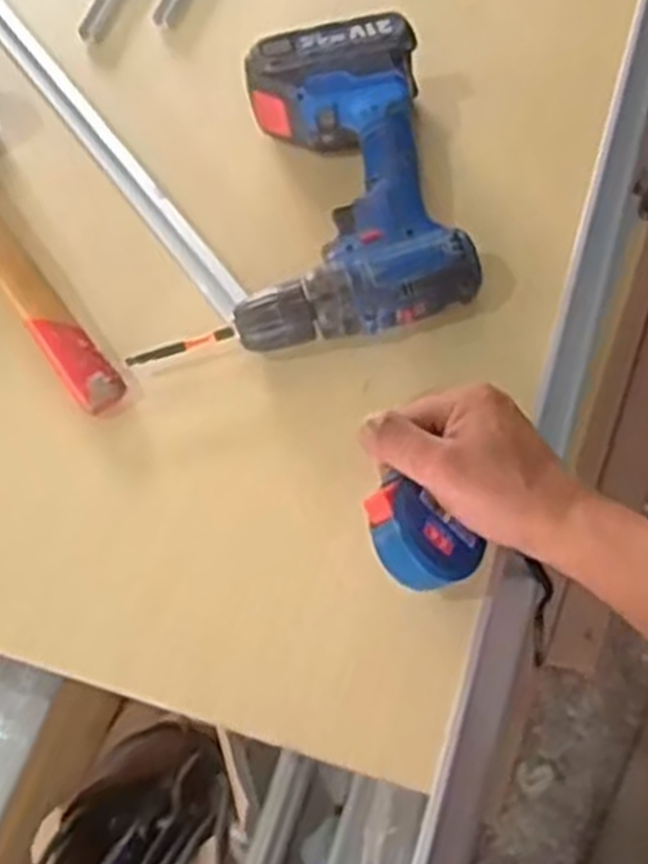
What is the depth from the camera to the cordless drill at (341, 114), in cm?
67.7
